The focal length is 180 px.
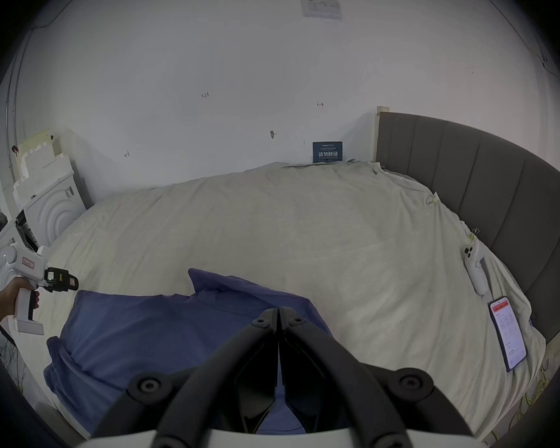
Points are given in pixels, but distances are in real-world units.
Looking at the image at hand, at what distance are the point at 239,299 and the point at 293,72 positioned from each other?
1.034 m

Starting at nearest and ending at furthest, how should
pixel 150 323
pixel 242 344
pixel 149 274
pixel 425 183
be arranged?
1. pixel 242 344
2. pixel 150 323
3. pixel 149 274
4. pixel 425 183

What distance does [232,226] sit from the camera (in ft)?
1.605

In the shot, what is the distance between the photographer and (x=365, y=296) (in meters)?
0.279

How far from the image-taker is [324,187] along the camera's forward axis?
2.091ft

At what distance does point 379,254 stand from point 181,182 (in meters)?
1.017

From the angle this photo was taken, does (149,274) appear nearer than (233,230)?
Yes

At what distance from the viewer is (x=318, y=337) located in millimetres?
67

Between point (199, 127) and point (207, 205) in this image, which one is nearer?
point (207, 205)

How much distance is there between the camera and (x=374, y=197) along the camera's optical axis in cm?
53.9

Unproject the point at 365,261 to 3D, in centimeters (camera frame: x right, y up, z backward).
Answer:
(17.3, -7.4, -34.0)

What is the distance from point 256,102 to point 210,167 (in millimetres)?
455

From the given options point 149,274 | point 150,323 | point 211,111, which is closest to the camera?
point 150,323

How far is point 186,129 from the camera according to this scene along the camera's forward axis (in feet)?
2.870

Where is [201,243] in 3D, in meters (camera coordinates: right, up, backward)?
(-0.200, -0.049, -0.439)

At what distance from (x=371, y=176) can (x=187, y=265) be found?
0.711 m

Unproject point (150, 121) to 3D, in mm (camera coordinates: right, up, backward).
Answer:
(-769, 620, -810)

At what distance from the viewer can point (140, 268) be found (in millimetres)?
372

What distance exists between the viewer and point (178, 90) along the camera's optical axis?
29.17 inches

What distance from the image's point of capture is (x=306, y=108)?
2.820ft

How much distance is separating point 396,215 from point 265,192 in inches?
17.36

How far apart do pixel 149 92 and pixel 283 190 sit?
3.342 ft

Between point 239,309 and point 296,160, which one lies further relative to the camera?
point 296,160
